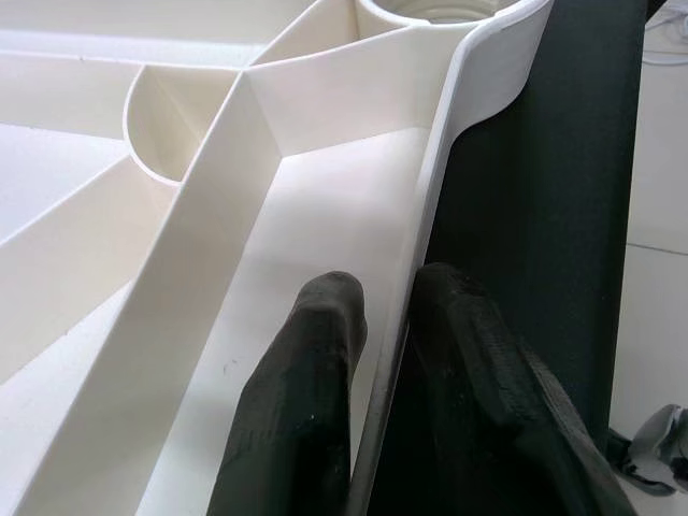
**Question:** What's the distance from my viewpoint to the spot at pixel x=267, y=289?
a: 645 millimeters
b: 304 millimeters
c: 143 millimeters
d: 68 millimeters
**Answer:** c

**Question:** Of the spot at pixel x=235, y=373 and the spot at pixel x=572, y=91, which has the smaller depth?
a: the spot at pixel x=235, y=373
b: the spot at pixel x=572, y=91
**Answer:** a

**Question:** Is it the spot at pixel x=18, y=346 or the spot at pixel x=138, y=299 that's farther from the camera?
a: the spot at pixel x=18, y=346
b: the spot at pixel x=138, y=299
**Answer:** a

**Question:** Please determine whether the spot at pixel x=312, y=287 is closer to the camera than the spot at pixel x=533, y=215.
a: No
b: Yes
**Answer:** b

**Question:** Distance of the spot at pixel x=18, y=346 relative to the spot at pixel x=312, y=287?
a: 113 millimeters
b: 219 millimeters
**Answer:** a

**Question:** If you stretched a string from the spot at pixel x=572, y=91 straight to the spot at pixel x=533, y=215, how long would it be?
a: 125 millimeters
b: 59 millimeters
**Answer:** b

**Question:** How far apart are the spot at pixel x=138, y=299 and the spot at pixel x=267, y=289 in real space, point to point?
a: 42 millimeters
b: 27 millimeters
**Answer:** a

